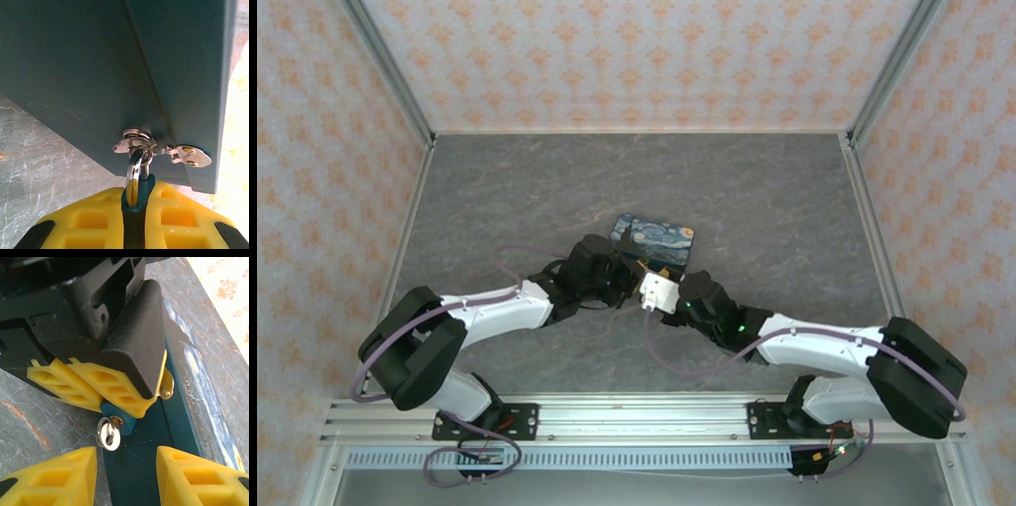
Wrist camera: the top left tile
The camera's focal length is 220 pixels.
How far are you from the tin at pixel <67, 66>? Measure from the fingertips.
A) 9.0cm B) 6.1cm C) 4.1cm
B
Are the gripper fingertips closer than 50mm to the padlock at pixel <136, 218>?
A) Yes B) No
A
